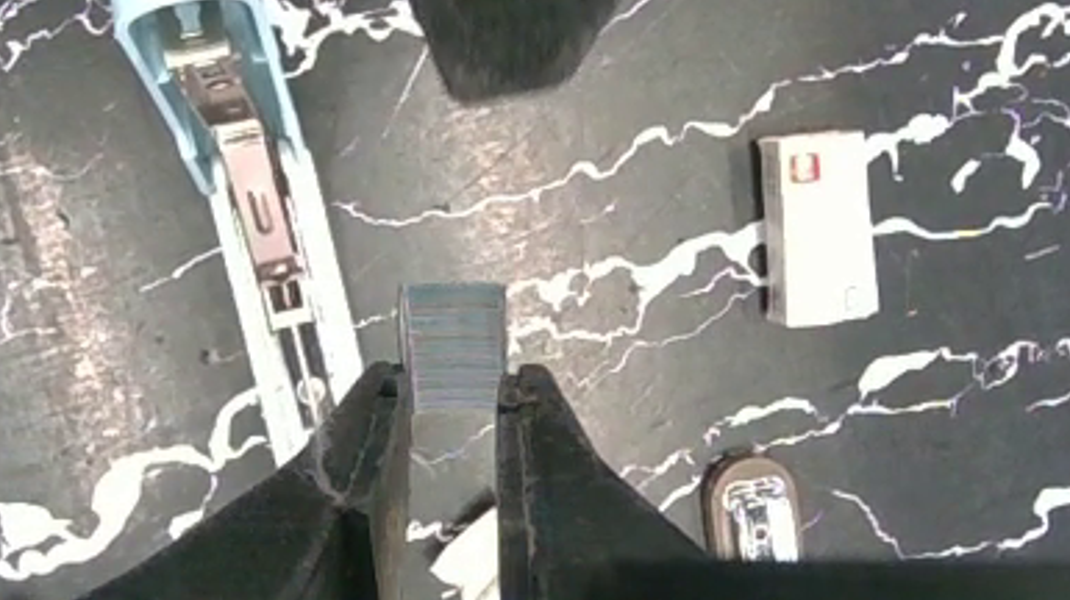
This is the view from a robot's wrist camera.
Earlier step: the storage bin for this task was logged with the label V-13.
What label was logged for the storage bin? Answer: V-13
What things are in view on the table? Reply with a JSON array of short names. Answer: ["open stapler", "small white box", "grey ridged block", "rounded brown and silver object", "dark object at the top edge", "white object partly hidden by the gripper"]
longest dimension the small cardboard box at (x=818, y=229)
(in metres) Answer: 0.055
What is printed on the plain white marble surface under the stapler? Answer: The surface isn't plain white; it's dark with white marble-like veins.
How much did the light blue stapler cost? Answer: Can't tell from the photo.
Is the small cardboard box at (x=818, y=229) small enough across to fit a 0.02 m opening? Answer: no
